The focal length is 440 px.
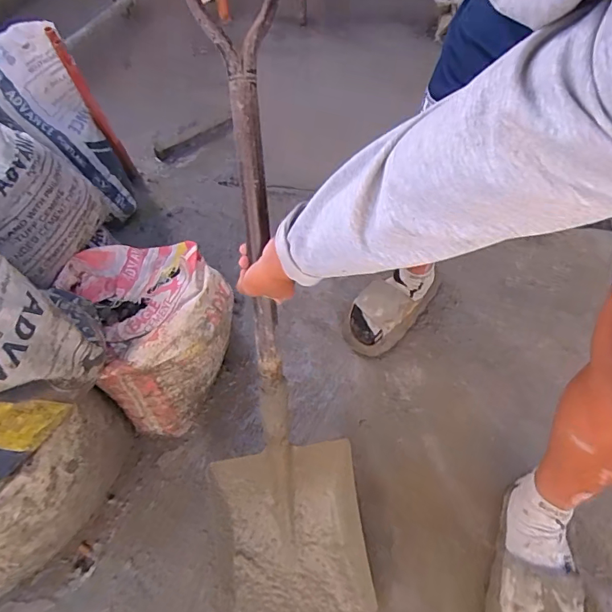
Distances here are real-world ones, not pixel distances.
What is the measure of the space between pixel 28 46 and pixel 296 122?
1.34m

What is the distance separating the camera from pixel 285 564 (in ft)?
2.47

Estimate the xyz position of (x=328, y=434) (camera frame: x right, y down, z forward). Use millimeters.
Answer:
(44, 247, 912)

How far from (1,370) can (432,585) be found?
2.376ft

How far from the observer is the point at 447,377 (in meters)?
0.96

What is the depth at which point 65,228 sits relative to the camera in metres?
0.82

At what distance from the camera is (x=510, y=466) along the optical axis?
0.88 m

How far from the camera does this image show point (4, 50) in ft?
3.12

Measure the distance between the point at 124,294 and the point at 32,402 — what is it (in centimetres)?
26.5

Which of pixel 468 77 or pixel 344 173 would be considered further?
pixel 468 77

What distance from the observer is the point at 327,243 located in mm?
395

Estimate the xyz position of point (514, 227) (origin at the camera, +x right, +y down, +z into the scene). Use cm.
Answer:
(11.6, -4.5, 24.7)

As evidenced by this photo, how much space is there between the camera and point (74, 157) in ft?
3.49

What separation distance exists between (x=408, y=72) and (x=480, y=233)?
7.592ft

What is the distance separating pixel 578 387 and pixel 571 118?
505 mm

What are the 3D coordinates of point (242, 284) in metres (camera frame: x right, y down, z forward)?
(-0.083, -0.031, 0.582)

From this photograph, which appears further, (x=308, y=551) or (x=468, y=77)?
(x=308, y=551)

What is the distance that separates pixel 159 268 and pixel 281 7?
1.64 m

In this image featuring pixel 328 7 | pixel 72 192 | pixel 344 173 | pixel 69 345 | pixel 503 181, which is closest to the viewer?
pixel 503 181

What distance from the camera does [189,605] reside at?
2.584 feet

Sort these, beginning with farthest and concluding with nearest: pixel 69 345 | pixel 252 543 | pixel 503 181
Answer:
pixel 252 543, pixel 69 345, pixel 503 181

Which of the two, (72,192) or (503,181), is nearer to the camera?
(503,181)

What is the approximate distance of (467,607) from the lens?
763mm
